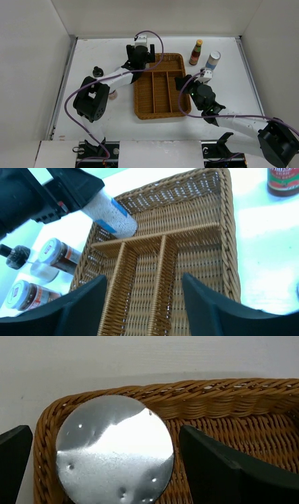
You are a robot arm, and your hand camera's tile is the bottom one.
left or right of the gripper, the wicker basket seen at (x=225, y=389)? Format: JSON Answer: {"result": "right"}
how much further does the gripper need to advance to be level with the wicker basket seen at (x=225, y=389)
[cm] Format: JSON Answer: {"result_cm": 8.5}
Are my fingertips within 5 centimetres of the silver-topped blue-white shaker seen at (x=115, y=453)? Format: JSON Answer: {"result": true}
